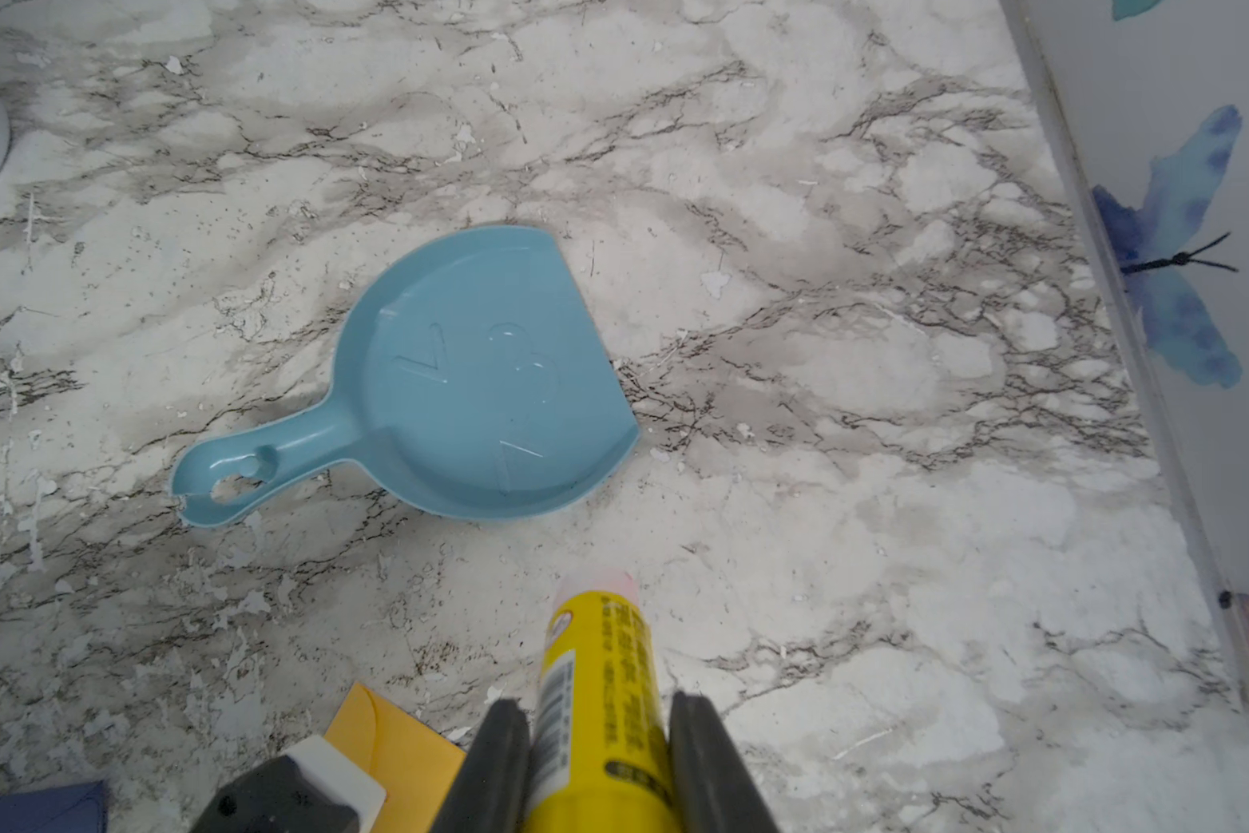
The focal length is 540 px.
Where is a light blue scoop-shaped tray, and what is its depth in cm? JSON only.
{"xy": [473, 403], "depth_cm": 27.8}
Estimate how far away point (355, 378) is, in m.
0.268
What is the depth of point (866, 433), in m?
0.280
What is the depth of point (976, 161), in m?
0.317
